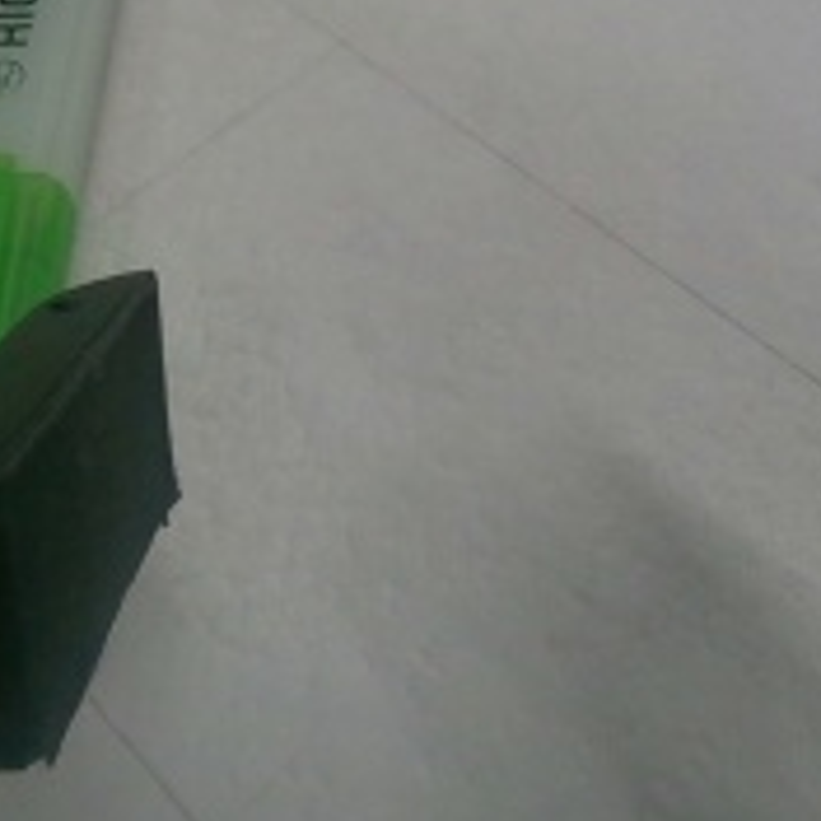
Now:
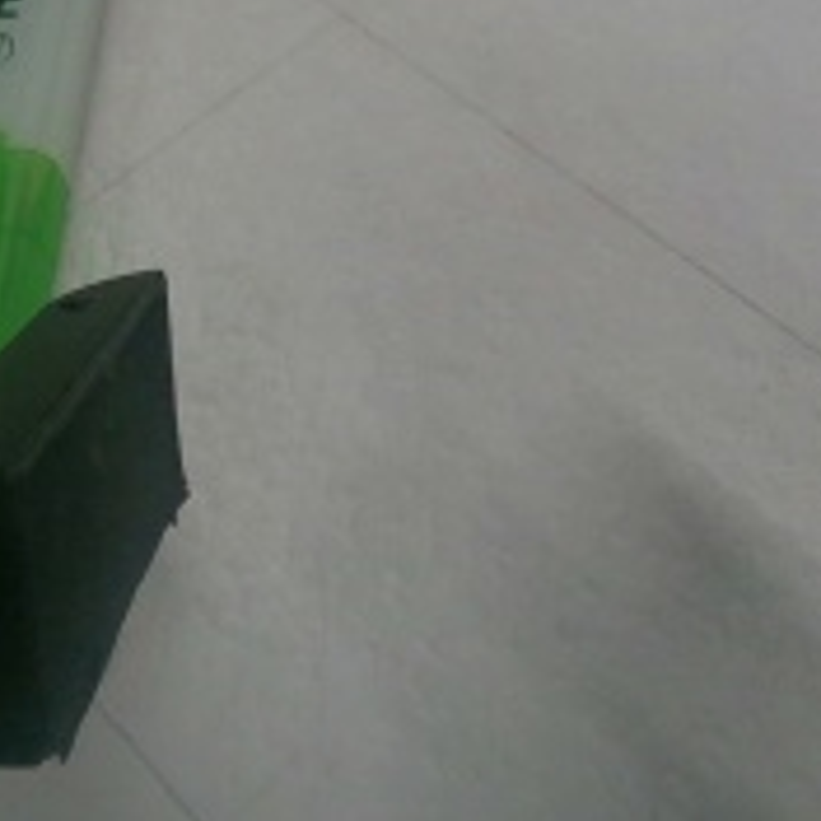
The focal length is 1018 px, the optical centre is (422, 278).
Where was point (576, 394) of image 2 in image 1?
[567, 411]
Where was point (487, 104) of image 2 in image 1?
[482, 130]
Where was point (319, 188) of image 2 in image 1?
[319, 211]
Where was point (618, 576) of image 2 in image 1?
[606, 588]
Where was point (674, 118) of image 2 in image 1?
[663, 144]
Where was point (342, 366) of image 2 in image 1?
[340, 383]
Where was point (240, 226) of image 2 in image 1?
[241, 247]
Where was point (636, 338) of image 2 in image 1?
[626, 357]
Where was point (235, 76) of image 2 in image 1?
[238, 103]
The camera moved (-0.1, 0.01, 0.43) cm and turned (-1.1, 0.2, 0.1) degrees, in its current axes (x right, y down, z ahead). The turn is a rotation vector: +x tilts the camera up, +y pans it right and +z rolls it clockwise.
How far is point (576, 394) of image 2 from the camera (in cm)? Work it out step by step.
In image 1: (567, 411)
Lens distortion: small
Without the rotation = (567, 411) rotated by (1.1, -0.2, -0.1) degrees = (563, 391)
Disparity in x = 563 - 576 = -13 px
Pixels from centre = 563 - 422 = 141 px
Depth = (focal length * move right - pixels from centre * move ahead) / disparity = (1018 * (-0.1) - 141 * 0.43) / (-13) = (-101.8 - 60.63) / (-13) = -162.43 / (-13) = 12.5 cm
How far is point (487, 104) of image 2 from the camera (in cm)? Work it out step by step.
In image 1: (482, 130)
Lens distortion: small
Without the rotation = (482, 130) rotated by (1.1, -0.2, -0.1) degrees = (478, 110)
Disparity in x = 478 - 487 = -9 px, too small to triangulate
Depth by eye ≈ 15.7 cm
